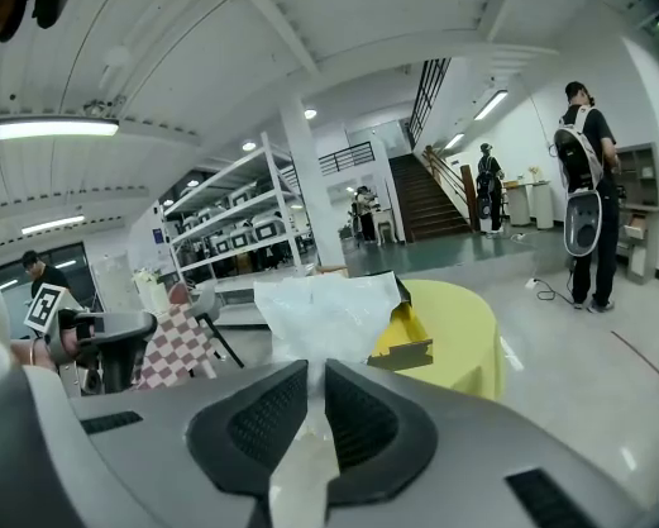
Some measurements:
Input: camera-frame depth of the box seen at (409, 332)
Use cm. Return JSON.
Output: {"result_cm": 44.7}
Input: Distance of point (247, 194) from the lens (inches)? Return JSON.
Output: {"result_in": 78.6}
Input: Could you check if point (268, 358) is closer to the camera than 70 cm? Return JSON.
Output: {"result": false}
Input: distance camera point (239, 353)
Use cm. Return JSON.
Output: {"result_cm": 186.5}
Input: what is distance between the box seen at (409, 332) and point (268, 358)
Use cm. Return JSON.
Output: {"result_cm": 169.6}
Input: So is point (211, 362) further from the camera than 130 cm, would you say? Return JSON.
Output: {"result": true}
